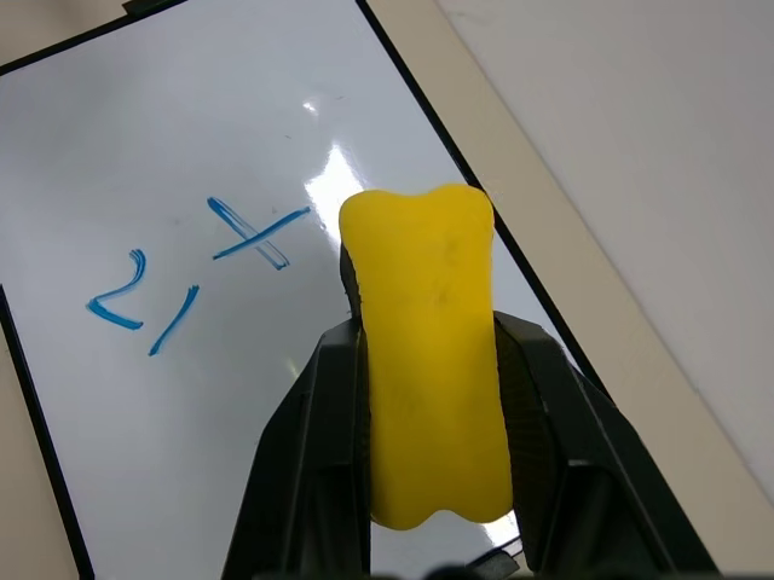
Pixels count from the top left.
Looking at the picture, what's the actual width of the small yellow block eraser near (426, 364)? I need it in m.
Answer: 0.024 m
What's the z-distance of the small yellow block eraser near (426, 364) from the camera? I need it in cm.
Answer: 8.5 cm
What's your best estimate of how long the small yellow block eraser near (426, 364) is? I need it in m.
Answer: 0.058 m
